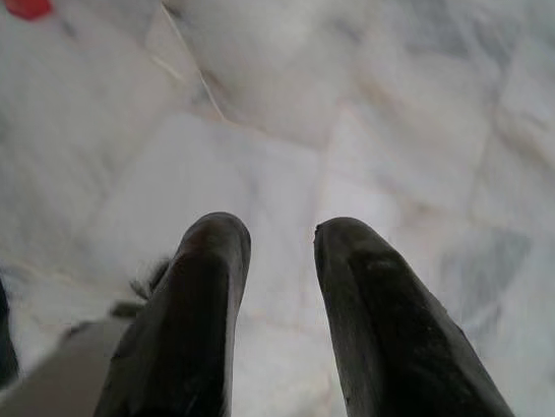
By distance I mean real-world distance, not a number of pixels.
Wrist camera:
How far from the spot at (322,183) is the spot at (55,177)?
Somewhere around 41.7 centimeters.
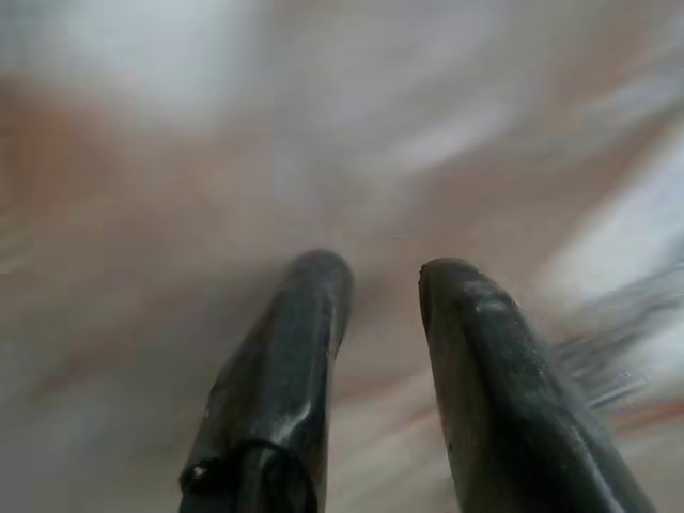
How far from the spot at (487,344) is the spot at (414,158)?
Somewhere around 6.2 centimeters.
